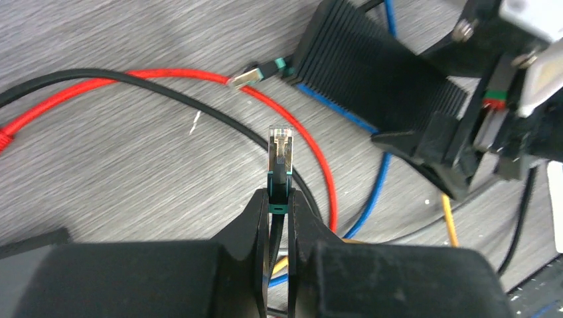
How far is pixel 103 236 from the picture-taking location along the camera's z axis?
0.217m

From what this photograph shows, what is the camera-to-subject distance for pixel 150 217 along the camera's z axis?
0.223 meters

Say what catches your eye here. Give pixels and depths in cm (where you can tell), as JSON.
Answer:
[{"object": "clear plug", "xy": [280, 154]}, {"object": "black ribbed switch", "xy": [372, 79], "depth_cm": 21.4}]

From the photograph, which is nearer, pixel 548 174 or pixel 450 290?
pixel 450 290

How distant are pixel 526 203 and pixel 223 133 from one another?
0.353 m

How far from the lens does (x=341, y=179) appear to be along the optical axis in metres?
0.262

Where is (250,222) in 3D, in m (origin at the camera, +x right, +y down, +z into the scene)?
(-0.010, 0.021, 0.097)

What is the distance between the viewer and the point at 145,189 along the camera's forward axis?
0.713ft

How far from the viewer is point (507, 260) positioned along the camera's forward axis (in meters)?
0.337

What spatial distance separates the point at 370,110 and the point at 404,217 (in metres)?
0.135

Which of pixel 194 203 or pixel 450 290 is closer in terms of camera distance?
pixel 450 290

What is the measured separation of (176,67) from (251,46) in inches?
2.24

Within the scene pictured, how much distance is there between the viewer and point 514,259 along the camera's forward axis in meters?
0.356

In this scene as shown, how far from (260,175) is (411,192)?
0.157m

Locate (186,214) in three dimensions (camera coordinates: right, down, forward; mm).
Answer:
(-77, 45, 230)

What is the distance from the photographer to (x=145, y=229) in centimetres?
22.4

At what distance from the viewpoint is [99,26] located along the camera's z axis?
0.186 m

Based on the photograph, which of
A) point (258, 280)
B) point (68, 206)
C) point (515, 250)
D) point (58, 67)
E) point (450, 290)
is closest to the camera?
point (450, 290)
